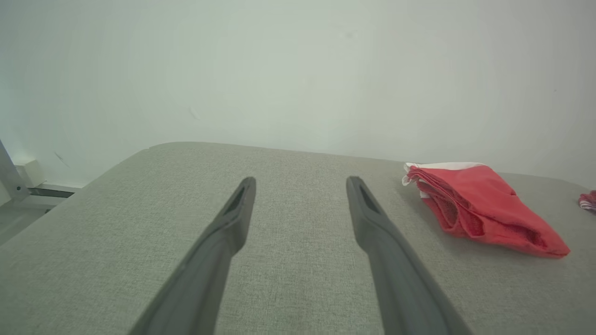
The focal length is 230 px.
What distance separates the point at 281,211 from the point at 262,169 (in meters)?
0.119

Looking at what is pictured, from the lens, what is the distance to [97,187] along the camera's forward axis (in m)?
0.334

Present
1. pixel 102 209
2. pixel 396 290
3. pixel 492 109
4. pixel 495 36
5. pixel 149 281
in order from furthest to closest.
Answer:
pixel 492 109
pixel 495 36
pixel 102 209
pixel 149 281
pixel 396 290

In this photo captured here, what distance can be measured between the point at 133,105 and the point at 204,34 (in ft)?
0.947

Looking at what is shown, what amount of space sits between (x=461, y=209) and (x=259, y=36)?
1.828ft

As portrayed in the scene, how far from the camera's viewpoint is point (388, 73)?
1.875ft

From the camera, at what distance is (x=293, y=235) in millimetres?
263

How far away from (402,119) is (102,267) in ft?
2.241

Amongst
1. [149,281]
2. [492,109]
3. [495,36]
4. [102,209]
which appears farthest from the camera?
[492,109]

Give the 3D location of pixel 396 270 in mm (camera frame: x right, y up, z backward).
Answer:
(28, -27, -64)

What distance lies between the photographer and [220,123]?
0.640 m

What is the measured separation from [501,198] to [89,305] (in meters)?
0.457

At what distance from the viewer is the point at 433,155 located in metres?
0.667

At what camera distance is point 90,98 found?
0.610 metres

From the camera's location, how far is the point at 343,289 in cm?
21.6

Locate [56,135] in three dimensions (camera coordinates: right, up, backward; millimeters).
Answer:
(-759, 134, -662)

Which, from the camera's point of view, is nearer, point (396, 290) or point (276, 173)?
point (396, 290)

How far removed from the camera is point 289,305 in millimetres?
201

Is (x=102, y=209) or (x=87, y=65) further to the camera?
(x=87, y=65)

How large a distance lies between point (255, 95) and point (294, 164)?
0.945ft

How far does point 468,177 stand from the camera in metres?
0.304

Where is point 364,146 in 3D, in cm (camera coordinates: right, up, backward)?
(19.3, 9.1, -66.2)
